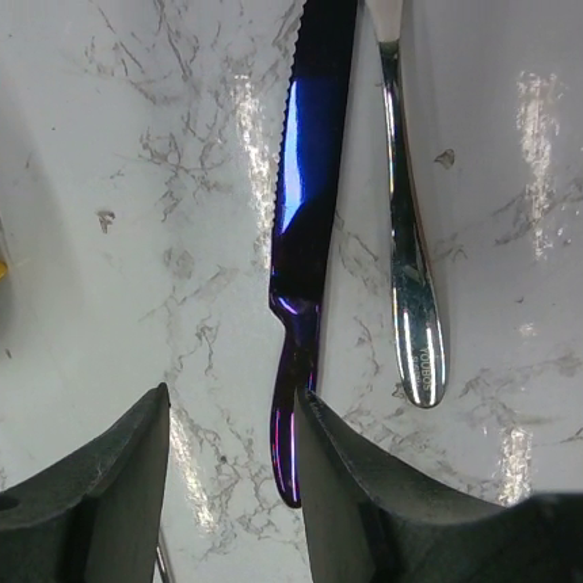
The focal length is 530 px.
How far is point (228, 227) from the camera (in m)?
0.18
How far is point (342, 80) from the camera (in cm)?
14.3
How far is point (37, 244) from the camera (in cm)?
21.6
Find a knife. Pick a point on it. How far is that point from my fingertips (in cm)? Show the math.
Where the fingertips would meet: pixel (230, 400), depth ~ 14.9 cm
Knife: pixel (311, 152), depth ~ 15.6 cm
Forward = object depth - fingertip depth = 15.6 - 14.9 = 0.7 cm
Right of the fingertips ~ 2.4 cm
Down from the fingertips ~ -7.2 cm
Distance = sqrt(forward**2 + right**2 + down**2) = sqrt(0.7**2 + 2.4**2 + (-7.2)**2) = 7.6 cm
